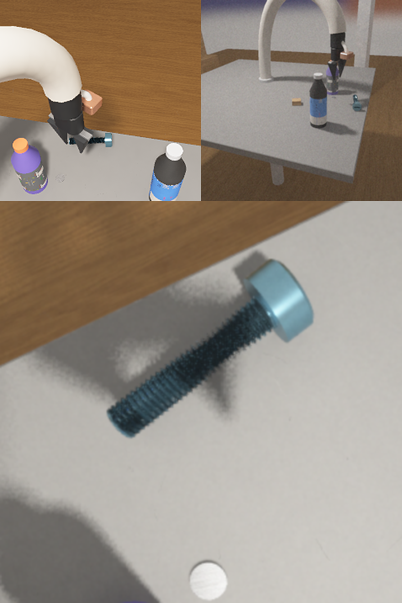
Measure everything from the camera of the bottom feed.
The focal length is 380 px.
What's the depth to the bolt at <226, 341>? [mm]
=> 191 mm
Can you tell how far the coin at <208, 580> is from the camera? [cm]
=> 20.7 cm
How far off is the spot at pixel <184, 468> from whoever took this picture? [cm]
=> 21.7 cm
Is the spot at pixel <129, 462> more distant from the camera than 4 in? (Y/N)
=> Y
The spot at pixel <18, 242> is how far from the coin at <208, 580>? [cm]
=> 124.5 cm
